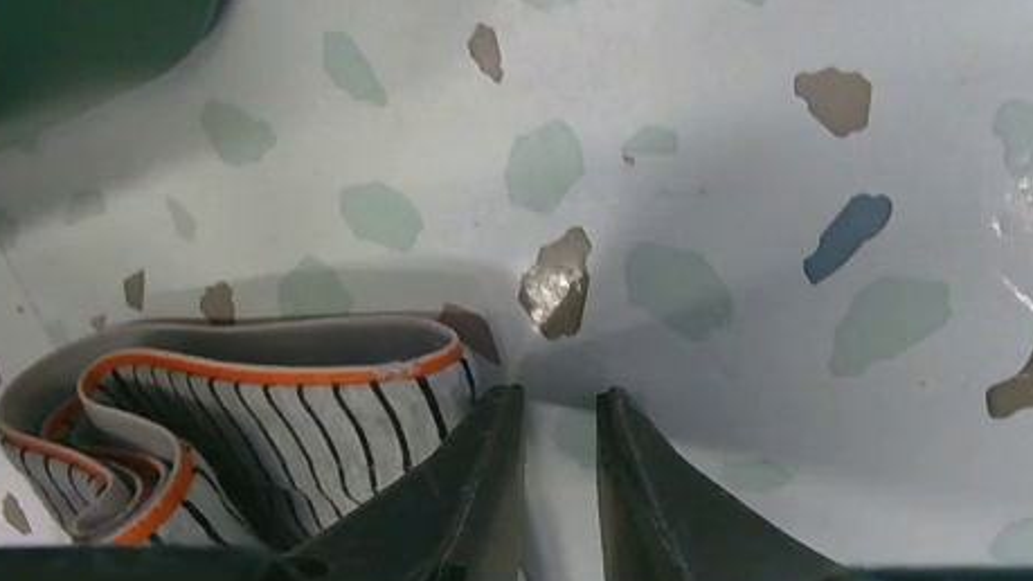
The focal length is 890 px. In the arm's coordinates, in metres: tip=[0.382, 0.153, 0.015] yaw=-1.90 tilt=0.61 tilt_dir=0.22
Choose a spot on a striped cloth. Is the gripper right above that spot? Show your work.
Striped cloth: pixel (154, 431)
Going straight down, the gripper lands at: (566, 391)
Error right in the picture ≈ -0.063 m
Error up in the picture ≈ -0.005 m
Picture right, in the arm's axes = (cos(yaw), sin(yaw)) = (cos(-1.90), sin(-1.90)) = (-0.323, -0.946)
Picture up, in the arm's axes = (-sin(yaw), cos(yaw)) = (0.946, -0.323)
Move = error right * picture right + error up * picture up = -0.063 * (-0.323, -0.946) + (-0.005) * (0.946, -0.323) = (0.016, 0.061) m
Target = tip + move = (0.382, 0.153) + (0.016, 0.061) = (0.398, 0.214) m
Distance to move = sqrt(0.016^2 + 0.061^2) = 0.063 m
Lined up (within 0.02 m)? 0.063 >= 0.02, so no
